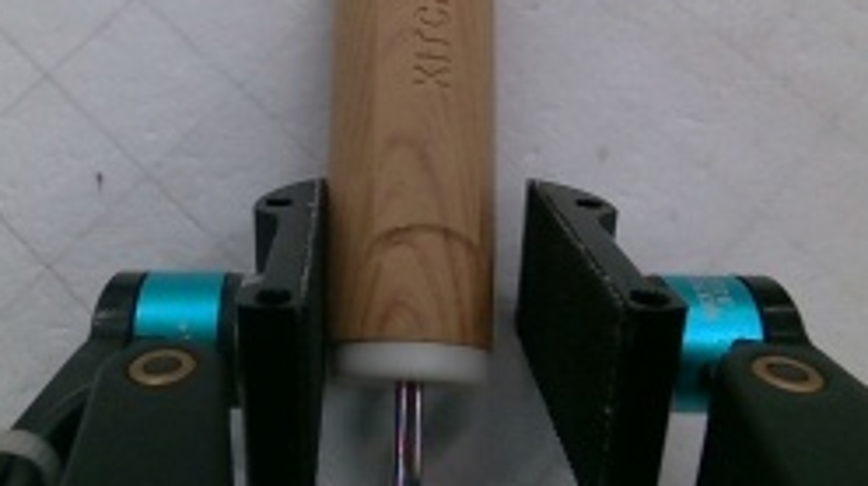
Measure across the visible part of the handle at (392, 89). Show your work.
Real span: about 1.9 cm
Edges: (334, 89), (491, 89)
Apparent span = 491 - 334 = 157 px
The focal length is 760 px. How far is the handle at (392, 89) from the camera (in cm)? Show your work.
Distance = focal length * real span / apparent span = 760 * 1.9 / 157 = 9.2 cm
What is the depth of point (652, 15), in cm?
12.2
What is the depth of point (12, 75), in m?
0.12
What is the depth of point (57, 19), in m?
0.12
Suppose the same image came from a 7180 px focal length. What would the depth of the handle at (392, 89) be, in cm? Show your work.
Distance = focal length * real span / apparent span = 7180 * 1.9 / 157 = 86.9 cm
